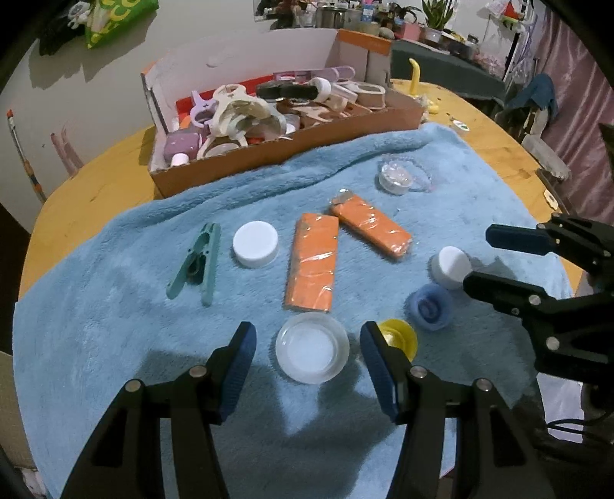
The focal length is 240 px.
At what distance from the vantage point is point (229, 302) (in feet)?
0.473

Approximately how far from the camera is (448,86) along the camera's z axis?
641mm

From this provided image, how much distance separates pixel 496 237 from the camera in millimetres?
132

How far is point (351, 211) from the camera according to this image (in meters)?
0.165

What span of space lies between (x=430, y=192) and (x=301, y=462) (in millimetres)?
236

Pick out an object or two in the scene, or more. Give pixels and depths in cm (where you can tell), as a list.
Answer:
- blue cap (429,307): 14.2 cm
- clear lid (312,353)
- green clip (195,265): 14.4 cm
- blue towel (115,346): 12.3 cm
- yellow cap (399,340): 13.0 cm
- cardboard box (291,154): 18.3 cm

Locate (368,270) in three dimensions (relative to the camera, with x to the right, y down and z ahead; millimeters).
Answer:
(41, 3, 156)

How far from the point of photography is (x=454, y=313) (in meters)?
0.142

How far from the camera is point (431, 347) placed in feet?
0.431

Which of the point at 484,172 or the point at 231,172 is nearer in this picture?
the point at 231,172

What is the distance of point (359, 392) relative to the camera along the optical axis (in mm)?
120

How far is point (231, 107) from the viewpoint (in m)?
0.179

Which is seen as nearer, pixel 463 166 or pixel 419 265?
pixel 419 265

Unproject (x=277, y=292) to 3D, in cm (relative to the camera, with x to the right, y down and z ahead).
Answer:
(-1.9, 1.7, 14.7)

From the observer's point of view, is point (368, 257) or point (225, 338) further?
point (368, 257)

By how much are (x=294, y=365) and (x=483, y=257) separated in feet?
0.581

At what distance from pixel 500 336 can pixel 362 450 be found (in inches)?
5.23

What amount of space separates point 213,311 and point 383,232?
126mm
